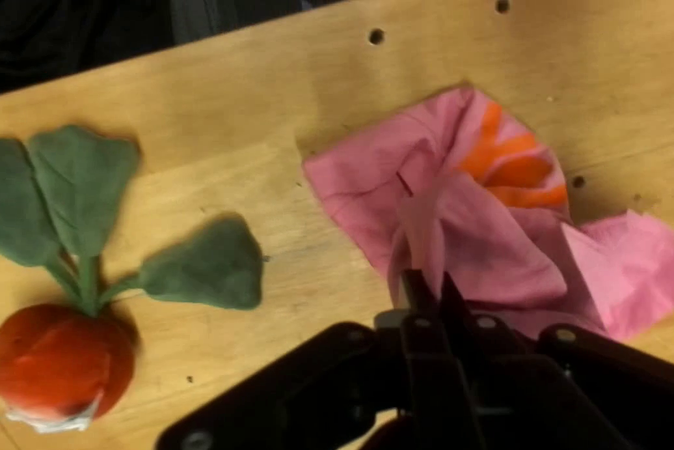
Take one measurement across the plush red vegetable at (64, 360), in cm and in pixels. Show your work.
Real size ~ 6.8 cm
Opposite edges: (64, 306), (64, 420)
Size in the image = 420 - 306 = 114 px
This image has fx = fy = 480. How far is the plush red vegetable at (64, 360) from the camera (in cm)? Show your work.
Distance from the camera = focal length * real size / size in the image = 480 * 6.8 / 114 = 28.6 cm
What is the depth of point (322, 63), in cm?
29.5
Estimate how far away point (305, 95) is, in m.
0.300
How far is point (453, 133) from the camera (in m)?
0.305
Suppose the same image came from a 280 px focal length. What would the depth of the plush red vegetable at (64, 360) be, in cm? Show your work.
Distance from the camera = focal length * real size / size in the image = 280 * 6.8 / 114 = 16.7 cm
